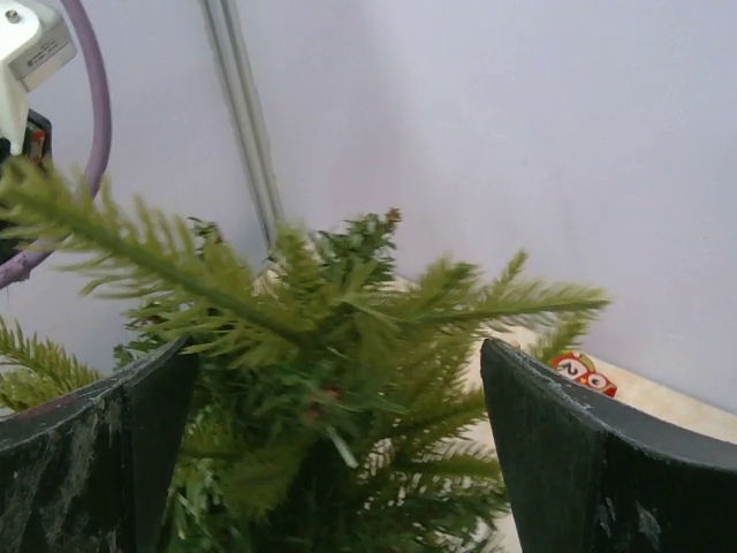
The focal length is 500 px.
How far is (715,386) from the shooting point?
51.0cm

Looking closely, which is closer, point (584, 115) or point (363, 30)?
point (584, 115)

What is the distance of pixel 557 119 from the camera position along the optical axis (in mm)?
451

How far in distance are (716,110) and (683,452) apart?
1.329ft

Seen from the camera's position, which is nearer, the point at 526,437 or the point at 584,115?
the point at 526,437

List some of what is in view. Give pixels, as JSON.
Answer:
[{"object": "small red tag", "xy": [582, 371]}]

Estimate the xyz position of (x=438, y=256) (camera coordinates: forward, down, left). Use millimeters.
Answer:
(639, -26, -88)

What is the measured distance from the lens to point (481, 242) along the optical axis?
0.584m

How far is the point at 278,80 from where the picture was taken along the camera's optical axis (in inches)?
24.63

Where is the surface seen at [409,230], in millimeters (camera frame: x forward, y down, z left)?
(644, -58, -52)

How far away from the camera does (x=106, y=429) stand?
0.090m

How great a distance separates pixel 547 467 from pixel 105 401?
8.8cm

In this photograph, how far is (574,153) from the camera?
1.513 ft

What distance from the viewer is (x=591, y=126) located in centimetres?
43.8

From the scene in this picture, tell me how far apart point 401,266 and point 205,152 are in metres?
0.306

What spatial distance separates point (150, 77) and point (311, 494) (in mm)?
551

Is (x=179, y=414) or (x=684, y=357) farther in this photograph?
(x=684, y=357)

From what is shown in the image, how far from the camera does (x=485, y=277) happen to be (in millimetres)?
609
